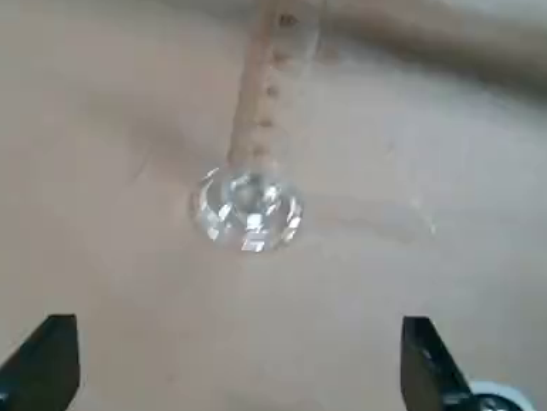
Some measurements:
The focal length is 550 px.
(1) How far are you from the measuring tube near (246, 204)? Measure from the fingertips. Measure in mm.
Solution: 140
